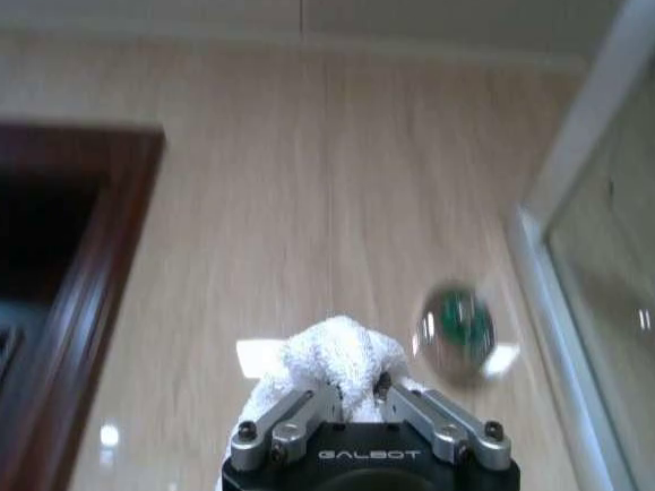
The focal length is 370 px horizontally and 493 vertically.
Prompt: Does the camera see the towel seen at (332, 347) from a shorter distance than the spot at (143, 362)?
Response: Yep.

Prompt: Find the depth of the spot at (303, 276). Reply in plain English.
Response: 39.4 cm or so.

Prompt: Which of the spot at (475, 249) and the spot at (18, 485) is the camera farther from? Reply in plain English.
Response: I think the spot at (475, 249).

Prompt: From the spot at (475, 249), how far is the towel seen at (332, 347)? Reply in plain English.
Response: I'd say 29.6 cm.

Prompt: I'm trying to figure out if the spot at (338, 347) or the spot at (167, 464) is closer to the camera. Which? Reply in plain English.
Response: The spot at (338, 347) is nearer the lens.

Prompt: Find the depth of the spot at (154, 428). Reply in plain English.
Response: 31.7 cm or so.

